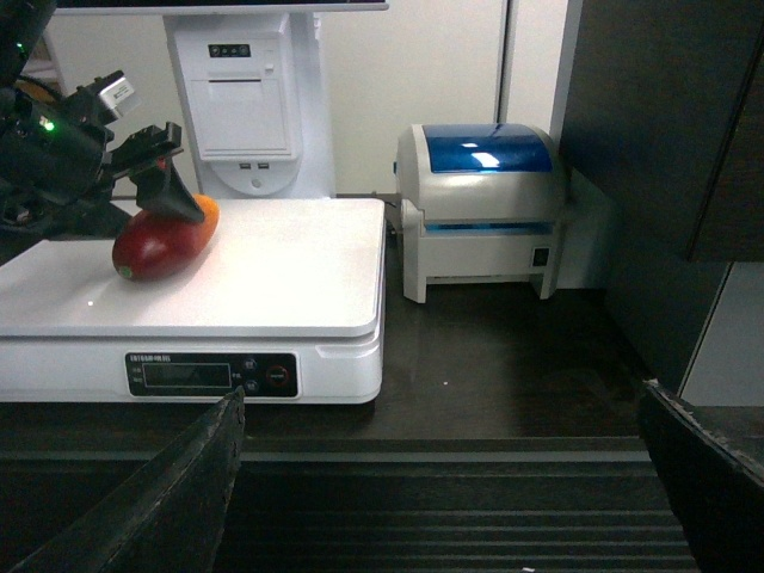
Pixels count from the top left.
Query: How far is the mango displaced sideways from the gripper fingers? Use cm.
Result: 19.5 cm left
Query: Would a 60 cm advance of the TCP along its approach vector fall short of the mango?
Result: no
